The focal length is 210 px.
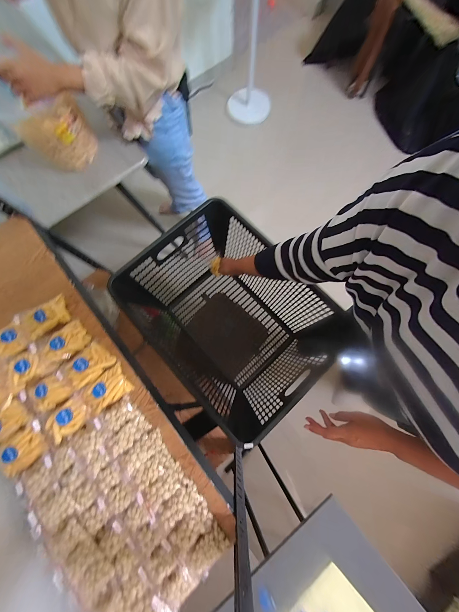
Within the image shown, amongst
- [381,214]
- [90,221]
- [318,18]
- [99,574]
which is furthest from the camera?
[318,18]

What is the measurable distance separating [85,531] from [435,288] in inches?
24.84

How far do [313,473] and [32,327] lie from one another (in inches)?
66.26

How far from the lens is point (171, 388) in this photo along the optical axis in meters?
0.804

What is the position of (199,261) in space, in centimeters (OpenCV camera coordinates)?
(-11.4, -16.7, 78.7)

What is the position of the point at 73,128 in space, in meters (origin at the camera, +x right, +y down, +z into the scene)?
(-0.415, -0.470, 0.560)

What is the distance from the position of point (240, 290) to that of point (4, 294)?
68.2 cm

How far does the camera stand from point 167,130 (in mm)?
686

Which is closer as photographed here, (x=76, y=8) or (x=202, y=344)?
(x=76, y=8)

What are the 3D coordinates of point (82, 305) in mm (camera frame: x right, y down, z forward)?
(-338, -1, 484)

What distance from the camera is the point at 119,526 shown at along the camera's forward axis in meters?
0.377

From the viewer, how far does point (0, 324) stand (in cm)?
46.9

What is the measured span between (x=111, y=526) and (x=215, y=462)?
0.399m

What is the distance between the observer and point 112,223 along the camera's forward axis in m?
1.289

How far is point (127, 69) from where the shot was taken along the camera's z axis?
487 millimetres

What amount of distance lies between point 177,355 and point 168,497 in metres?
0.457

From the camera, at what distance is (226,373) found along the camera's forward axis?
32.15 inches

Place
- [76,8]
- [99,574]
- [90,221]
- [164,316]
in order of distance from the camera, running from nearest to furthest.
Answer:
1. [99,574]
2. [76,8]
3. [164,316]
4. [90,221]

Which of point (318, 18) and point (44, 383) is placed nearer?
point (44, 383)

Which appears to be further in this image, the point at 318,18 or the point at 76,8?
the point at 318,18

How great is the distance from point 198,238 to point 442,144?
0.600 meters

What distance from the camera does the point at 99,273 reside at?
2.766 ft

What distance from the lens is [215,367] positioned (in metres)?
0.820
